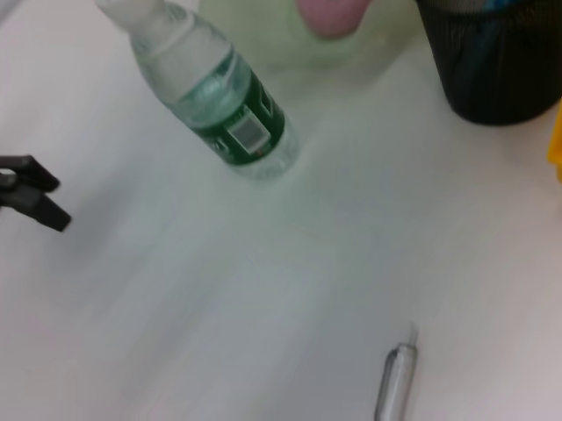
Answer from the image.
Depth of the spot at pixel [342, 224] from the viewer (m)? around 0.367 metres
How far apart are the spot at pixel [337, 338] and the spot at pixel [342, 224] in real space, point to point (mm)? around 79 millimetres
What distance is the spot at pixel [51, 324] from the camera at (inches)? around 17.4 inches
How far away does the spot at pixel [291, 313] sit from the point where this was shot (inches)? around 13.9 inches
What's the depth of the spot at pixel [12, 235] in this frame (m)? around 0.516 metres
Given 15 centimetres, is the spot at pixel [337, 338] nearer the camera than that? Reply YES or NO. NO
